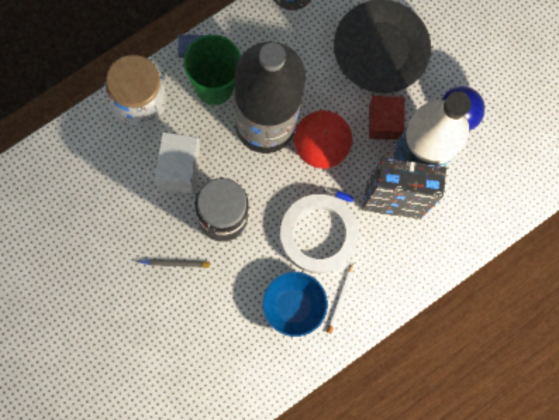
camera to the bowl at (294, 303) distance pls
Answer in m. A rough figure will do.
Answer:
1.5 metres
Guess how far the bottle at (268, 96) is from the lens. Answer in m. A rough figure will do.
Answer:
1.3 metres
Say how far the bottle at (268, 96) is from the box at (404, 188). Answer in m. A rough figure will do.
Answer:
0.2 metres
